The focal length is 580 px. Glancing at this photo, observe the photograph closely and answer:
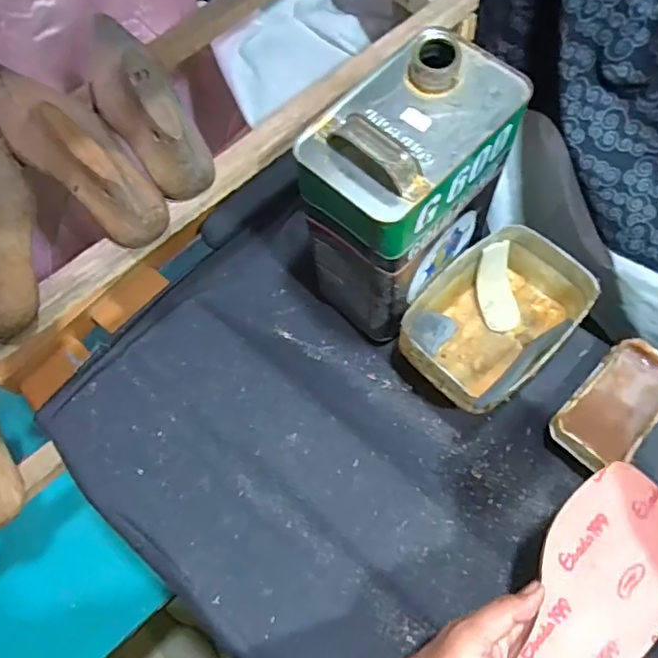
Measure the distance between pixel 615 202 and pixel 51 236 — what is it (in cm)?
90.7

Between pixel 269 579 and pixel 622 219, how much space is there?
0.542 m

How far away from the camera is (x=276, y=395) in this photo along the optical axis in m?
0.590

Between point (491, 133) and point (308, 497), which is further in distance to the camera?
point (308, 497)

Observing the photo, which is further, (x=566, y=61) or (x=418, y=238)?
(x=566, y=61)

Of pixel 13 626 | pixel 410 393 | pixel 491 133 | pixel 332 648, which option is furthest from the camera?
pixel 13 626

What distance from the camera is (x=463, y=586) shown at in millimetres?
512

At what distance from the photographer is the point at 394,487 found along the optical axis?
55.1 centimetres

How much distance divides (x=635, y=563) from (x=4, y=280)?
490 mm

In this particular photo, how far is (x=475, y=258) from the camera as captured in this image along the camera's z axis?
0.598 meters

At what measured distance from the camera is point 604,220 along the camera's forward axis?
68.0cm

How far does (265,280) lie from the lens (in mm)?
671

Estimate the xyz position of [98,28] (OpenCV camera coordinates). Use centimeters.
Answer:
(-22.8, -29.7, 56.9)

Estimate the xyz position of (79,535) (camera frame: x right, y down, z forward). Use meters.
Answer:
(-0.360, 0.298, 0.827)

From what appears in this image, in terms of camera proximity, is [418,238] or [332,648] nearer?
[418,238]

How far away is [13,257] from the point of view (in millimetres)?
434

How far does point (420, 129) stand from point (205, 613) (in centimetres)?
44.9

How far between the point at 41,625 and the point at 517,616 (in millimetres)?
690

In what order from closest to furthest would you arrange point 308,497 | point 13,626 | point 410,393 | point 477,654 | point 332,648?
point 477,654
point 332,648
point 308,497
point 410,393
point 13,626

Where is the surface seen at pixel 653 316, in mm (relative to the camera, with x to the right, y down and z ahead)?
(408, -16, 741)

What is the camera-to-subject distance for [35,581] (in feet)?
2.629

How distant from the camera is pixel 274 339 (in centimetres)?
65.7

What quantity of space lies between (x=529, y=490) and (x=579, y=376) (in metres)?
0.126
